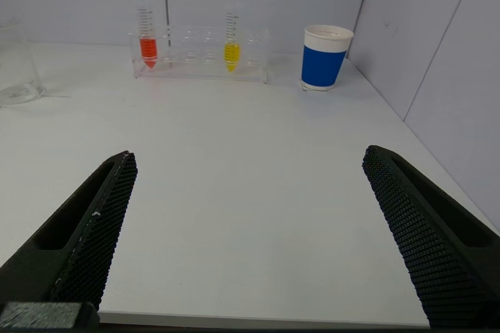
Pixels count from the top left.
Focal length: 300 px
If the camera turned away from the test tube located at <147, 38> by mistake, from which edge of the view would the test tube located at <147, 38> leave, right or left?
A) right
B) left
B
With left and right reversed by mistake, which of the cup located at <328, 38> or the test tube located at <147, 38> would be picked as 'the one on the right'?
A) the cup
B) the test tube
B
